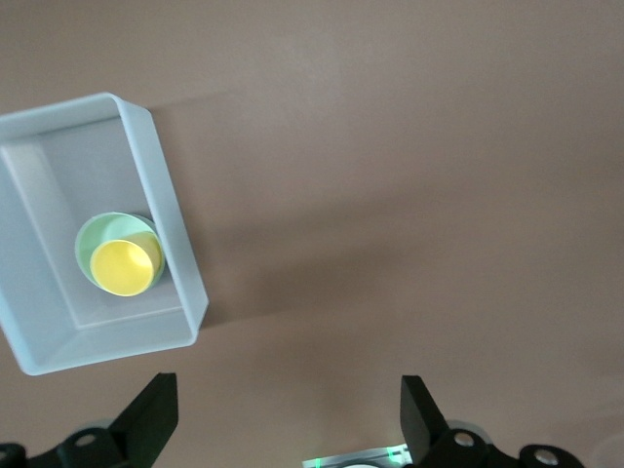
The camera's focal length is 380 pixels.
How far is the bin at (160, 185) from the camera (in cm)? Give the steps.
Physical size ≈ 32.4 cm
Opposite edges: (63, 102), (113, 359)
Size in pixels = √((113 - 63)² + (359 - 102)²) = 262 px
Depth = focal length · physical size / size in pixels = 380 · 32.4 / 262 = 47.0 cm
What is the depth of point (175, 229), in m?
0.514
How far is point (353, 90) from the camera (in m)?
0.511
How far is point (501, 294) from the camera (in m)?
0.595
